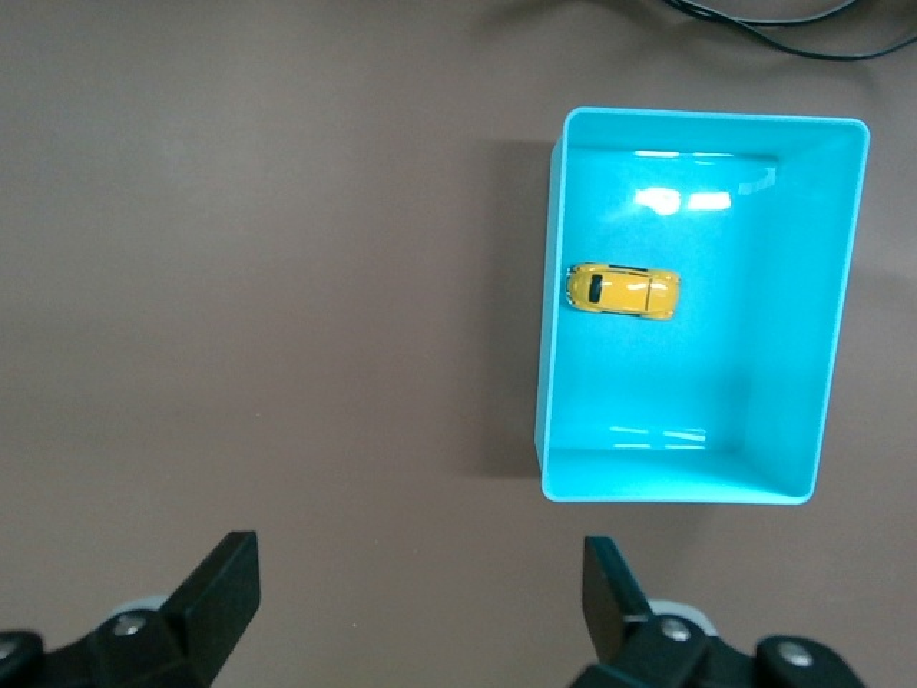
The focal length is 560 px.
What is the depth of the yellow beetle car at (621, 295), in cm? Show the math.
Real size ≈ 4.3 cm
Opposite edges: (620, 312), (625, 267)
Size in pixels = √((625 − 620)² + (312 − 267)²) = 45 px
Distance = focal length × real size / size in pixels = 560 × 4.3 / 45 = 53.5 cm
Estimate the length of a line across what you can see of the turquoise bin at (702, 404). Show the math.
Real size ≈ 31.9 cm
Opposite edges: (689, 500), (711, 114)
Size in pixels = √((711 − 689)² + (500 − 114)²) = 387 px
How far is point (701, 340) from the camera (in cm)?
55.6
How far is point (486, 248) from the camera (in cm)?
53.5
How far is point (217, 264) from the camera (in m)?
0.53
